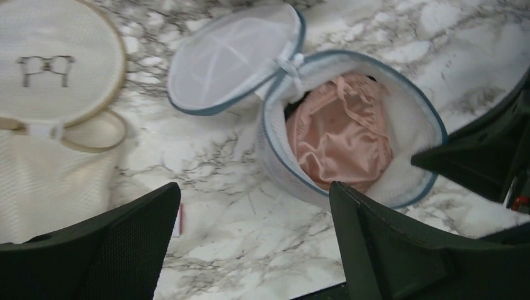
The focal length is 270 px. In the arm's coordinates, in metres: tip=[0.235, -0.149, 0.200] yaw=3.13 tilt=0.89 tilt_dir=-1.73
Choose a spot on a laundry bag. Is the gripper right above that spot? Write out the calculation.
Laundry bag: at (63, 65)
Spot straight below the gripper: (231, 168)
Gap right in the image: about -0.188 m
Gap up in the image: about 0.119 m
Image right, in the arm's axes = (cos(yaw), sin(yaw)) = (cos(3.13), sin(3.13)) = (-1.000, 0.012)
Image up, in the arm's axes = (-sin(yaw), cos(yaw)) = (-0.012, -1.000)
Move = gap right * image right + gap up * image up = -0.188 * (-1.000, 0.012) + 0.119 * (-0.012, -1.000) = (0.187, -0.121) m
Target = tip + move = (0.235, -0.149) + (0.187, -0.121) = (0.422, -0.270) m
Distance to move = sqrt(0.187^2 + (-0.121)^2) = 0.223 m
Lined up (within 0.02 m)? 0.223 >= 0.02, so no
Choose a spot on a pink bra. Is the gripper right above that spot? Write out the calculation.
Pink bra: at (339, 143)
Spot straight below the gripper: (231, 168)
Gap right in the image: about 0.100 m
Gap up in the image: about 0.029 m
Image right, in the arm's axes = (cos(yaw), sin(yaw)) = (cos(3.13), sin(3.13)) = (-1.000, 0.012)
Image up, in the arm's axes = (-sin(yaw), cos(yaw)) = (-0.012, -1.000)
Move = gap right * image right + gap up * image up = 0.100 * (-1.000, 0.012) + 0.029 * (-0.012, -1.000) = (-0.100, -0.028) m
Target = tip + move = (0.235, -0.149) + (-0.100, -0.028) = (0.135, -0.177) m
Distance to move = sqrt((-0.100)^2 + (-0.028)^2) = 0.104 m
Lined up (within 0.02 m)? 0.104 >= 0.02, so no
